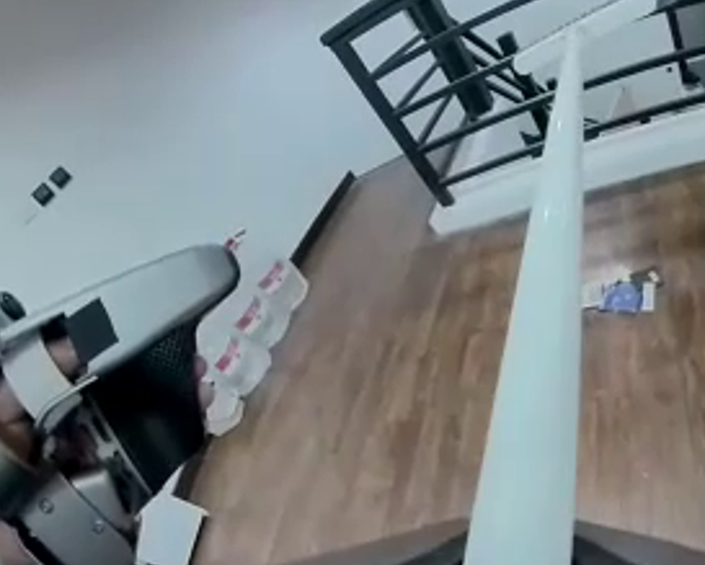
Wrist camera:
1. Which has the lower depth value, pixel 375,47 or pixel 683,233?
Pixel 683,233.
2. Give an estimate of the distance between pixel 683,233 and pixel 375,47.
13.2 feet.
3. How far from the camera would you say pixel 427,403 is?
4.0 feet.
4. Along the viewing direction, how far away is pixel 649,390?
2.3 feet.
